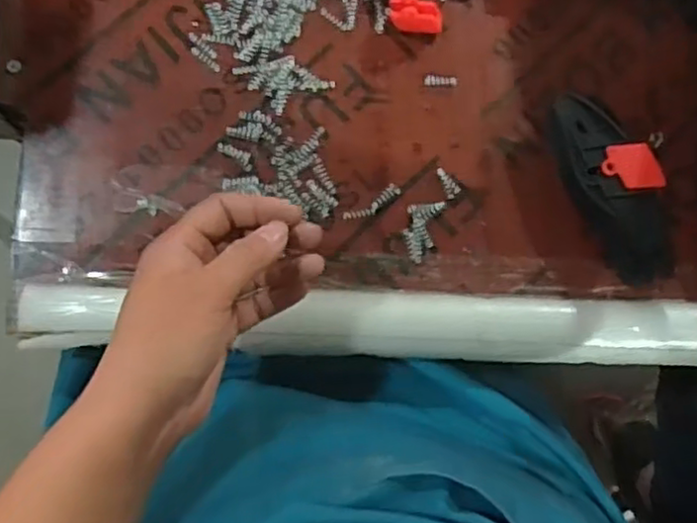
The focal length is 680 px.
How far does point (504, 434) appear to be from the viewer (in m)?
0.472

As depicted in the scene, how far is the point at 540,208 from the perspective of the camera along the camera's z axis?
485mm

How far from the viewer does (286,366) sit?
47.7 cm

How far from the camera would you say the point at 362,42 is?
1.551 ft

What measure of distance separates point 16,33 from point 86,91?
6.0 centimetres

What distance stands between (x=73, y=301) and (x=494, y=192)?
0.295 m

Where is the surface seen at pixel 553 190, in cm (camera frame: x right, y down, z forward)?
(14.7, -5.1, 48.1)

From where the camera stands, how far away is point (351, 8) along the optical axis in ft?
1.547

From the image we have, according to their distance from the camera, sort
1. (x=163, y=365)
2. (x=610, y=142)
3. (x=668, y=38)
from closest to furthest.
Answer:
(x=163, y=365)
(x=610, y=142)
(x=668, y=38)

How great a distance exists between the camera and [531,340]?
0.451m

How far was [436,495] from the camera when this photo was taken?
330 mm

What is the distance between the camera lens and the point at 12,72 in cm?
45.0

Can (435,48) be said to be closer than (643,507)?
Yes

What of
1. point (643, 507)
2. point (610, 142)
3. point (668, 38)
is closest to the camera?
point (610, 142)

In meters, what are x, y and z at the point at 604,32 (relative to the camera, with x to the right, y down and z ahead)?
(0.191, -0.171, 0.496)

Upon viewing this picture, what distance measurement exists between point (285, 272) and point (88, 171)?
16.7 cm

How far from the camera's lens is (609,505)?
454 millimetres

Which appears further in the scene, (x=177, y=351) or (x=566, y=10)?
(x=566, y=10)

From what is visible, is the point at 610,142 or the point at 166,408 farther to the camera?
the point at 610,142

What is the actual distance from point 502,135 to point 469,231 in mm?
75

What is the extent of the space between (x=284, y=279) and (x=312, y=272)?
19 millimetres

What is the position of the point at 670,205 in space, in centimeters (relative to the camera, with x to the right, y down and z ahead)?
(23.3, -4.1, 48.0)

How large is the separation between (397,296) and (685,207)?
224 mm
